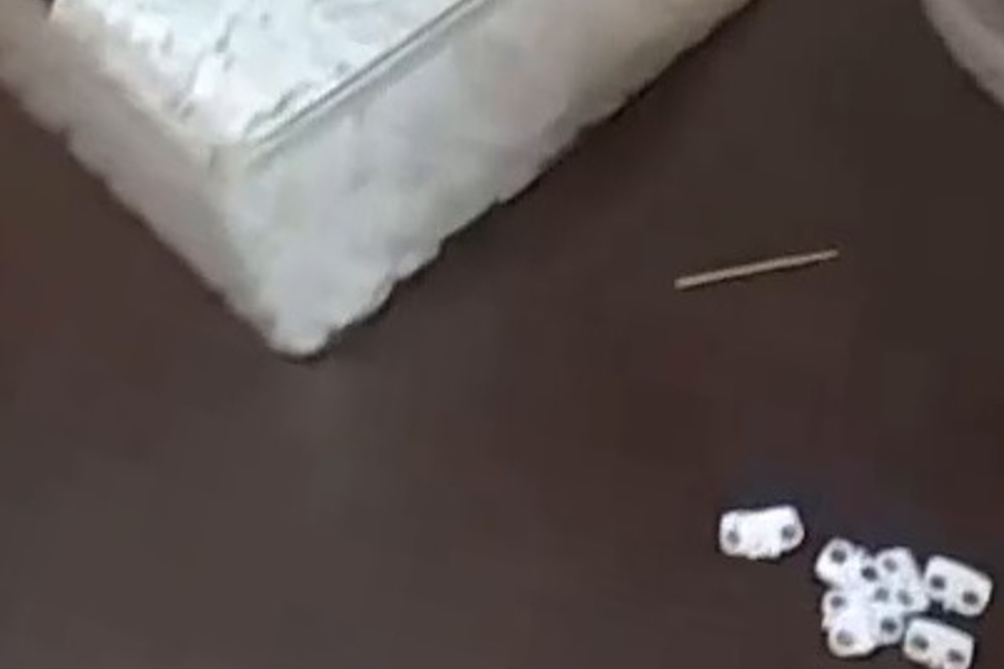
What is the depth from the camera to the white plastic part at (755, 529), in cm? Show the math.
Opposite edges: (717, 539), (805, 529)
Physical span across the view ≈ 2.6 cm
Span in the image = √((805 − 717)² + (539 − 529)²) = 89 px
Focal length ≈ 1410 px
Distance = focal length × physical span ÷ span in the image = 1410 × 2.6 ÷ 89 = 41.2 cm
